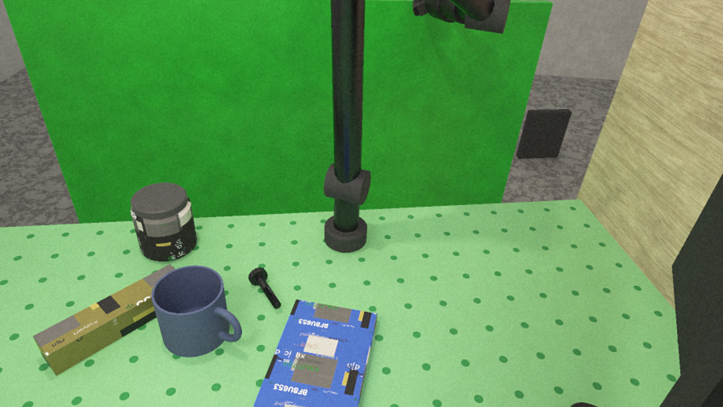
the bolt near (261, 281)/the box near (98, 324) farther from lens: the bolt
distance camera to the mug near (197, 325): 64 cm
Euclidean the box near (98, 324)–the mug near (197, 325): 13 cm
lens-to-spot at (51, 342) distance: 63 cm
